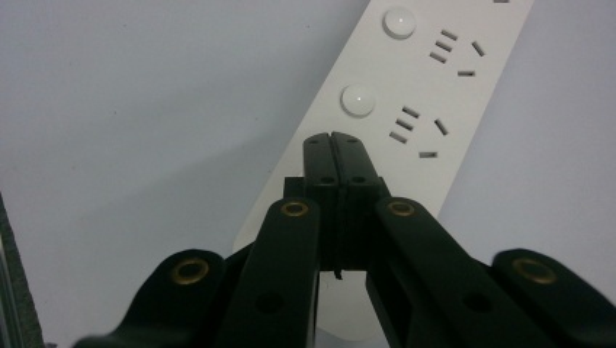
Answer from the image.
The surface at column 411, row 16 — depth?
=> 14 centimetres.
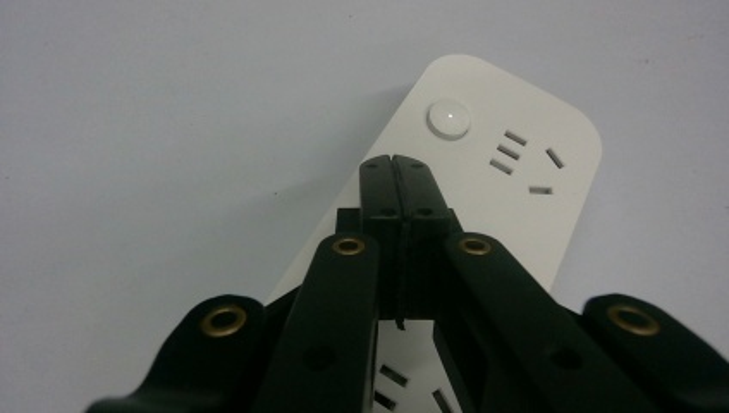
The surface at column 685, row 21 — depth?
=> 20 centimetres.
